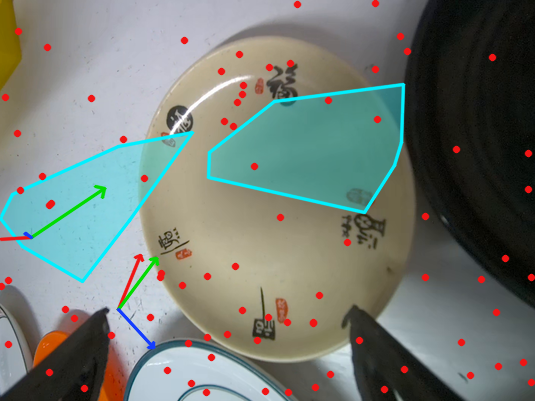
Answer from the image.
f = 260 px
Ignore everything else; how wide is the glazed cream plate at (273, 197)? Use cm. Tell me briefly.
Best guess: 15.0 cm.
